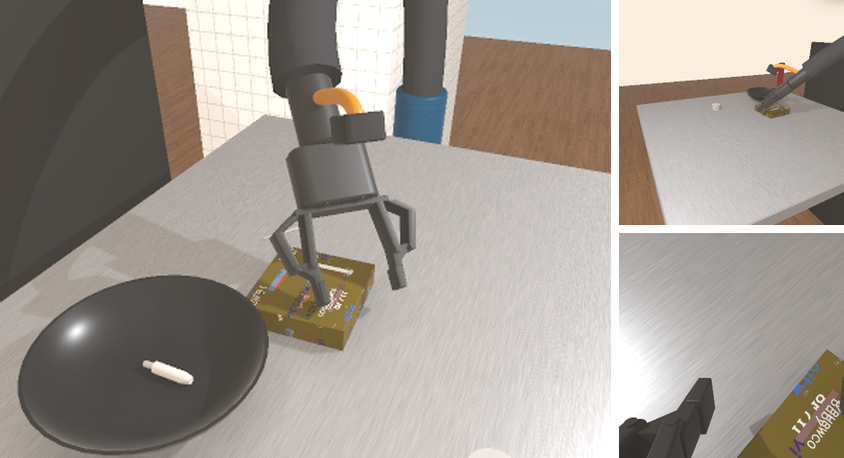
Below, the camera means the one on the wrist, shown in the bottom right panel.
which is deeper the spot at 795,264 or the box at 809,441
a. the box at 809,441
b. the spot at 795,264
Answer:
b. the spot at 795,264
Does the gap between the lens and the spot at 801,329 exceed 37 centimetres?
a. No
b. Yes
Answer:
a. No
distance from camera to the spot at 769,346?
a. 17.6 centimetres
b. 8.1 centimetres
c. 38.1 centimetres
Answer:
a. 17.6 centimetres
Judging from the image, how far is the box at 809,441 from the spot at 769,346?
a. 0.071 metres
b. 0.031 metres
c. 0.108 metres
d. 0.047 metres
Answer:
a. 0.071 metres
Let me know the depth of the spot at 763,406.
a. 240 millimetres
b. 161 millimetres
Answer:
b. 161 millimetres
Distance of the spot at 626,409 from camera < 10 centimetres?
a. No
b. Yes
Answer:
a. No
